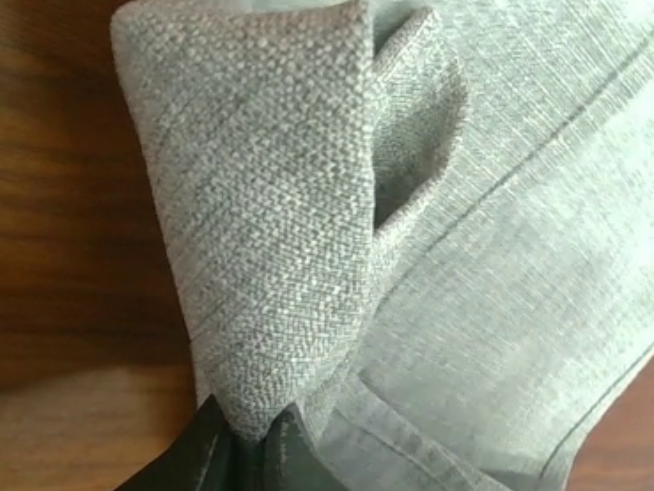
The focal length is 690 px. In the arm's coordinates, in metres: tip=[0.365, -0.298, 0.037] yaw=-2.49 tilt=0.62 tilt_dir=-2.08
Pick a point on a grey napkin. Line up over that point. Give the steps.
Grey napkin: pixel (459, 158)
Going straight down, the gripper lands at: (204, 356)
Error right in the image ~ 0.075 m
Error up in the image ~ 0.033 m
Image right, in the arm's axes = (cos(yaw), sin(yaw)) = (cos(-2.49), sin(-2.49)) = (-0.795, -0.606)
Image up, in the arm's axes = (-sin(yaw), cos(yaw)) = (0.606, -0.795)
Move = error right * image right + error up * image up = 0.075 * (-0.795, -0.606) + 0.033 * (0.606, -0.795) = (-0.040, -0.072) m
Goal = tip + move = (0.365, -0.298) + (-0.040, -0.072) = (0.325, -0.370) m
Length of the move = sqrt((-0.040)**2 + (-0.072)**2) = 0.082 m
Already lined up (within 0.02 m)? 0.082 >= 0.02, so no
